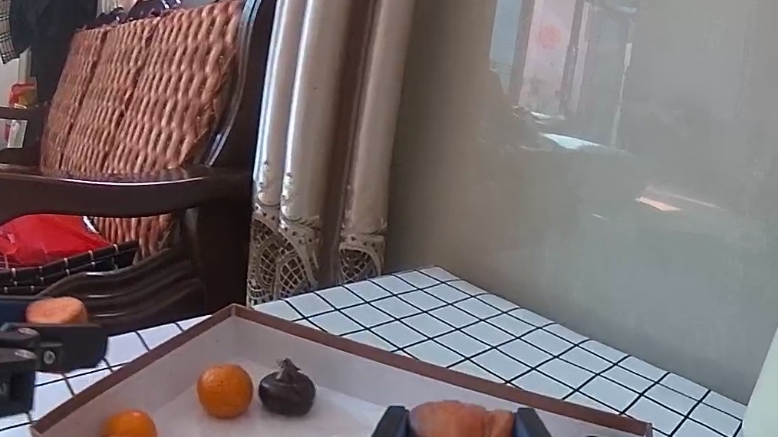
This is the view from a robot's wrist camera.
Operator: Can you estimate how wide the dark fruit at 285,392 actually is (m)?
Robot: Something like 0.039 m.
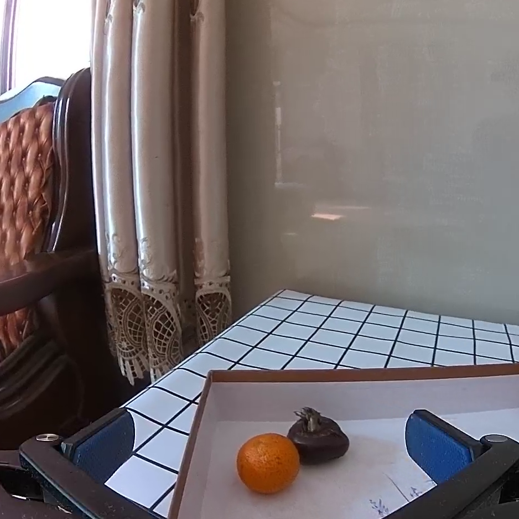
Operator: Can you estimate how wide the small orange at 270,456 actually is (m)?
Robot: Something like 0.039 m.
